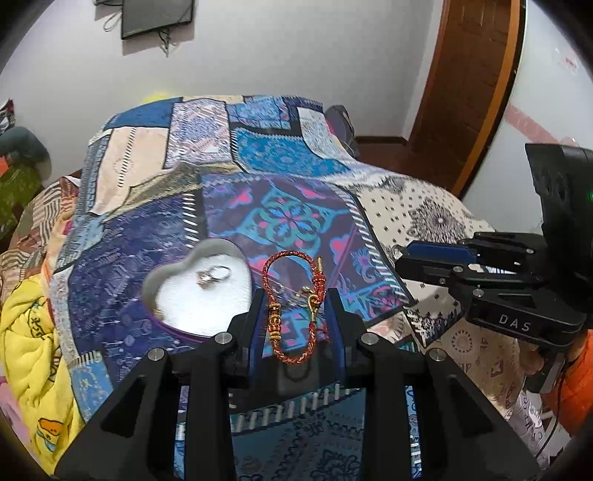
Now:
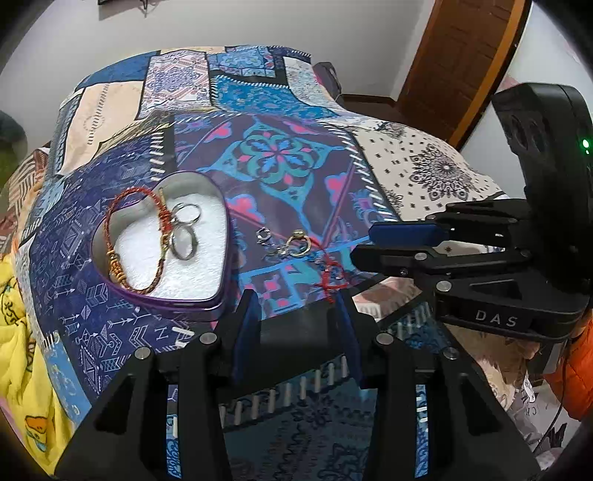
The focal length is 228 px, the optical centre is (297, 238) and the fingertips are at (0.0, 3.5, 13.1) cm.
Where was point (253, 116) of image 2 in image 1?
[270, 181]
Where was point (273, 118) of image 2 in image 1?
[287, 182]
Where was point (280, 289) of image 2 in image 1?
[290, 332]
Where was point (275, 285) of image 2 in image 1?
[286, 329]
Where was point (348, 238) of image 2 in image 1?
[347, 291]
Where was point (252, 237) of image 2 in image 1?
[270, 291]
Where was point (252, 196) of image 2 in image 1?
[269, 257]
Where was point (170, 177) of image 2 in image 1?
[204, 241]
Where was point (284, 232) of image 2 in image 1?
[294, 287]
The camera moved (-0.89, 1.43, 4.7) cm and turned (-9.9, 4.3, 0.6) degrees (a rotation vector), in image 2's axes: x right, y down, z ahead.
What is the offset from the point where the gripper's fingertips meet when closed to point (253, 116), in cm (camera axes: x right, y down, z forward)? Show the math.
Match in image 1: (270, 181)
Lens distortion: too large to triangulate
Depth by eye ≈ 23.6 cm
Right of the camera ≈ -5.2 cm
Down from the camera ≈ -14.3 cm
From the fingertips = (right, down, depth) - fingertips = (-5.2, -14.3, 23.6) - (0.0, 3.5, 13.1) = (-5.2, -17.8, 10.5) cm
Between the fingers? no
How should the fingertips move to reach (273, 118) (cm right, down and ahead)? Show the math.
Match in image 1: (287, 182)
Lens distortion: too large to triangulate
Depth by eye ≈ 24.3 cm
Right of the camera ≈ -2.8 cm
Down from the camera ≈ -14.2 cm
From the fingertips = (right, down, depth) - fingertips = (-2.8, -14.2, 24.3) - (0.0, 3.5, 13.1) = (-2.8, -17.7, 11.2) cm
Between the fingers? no
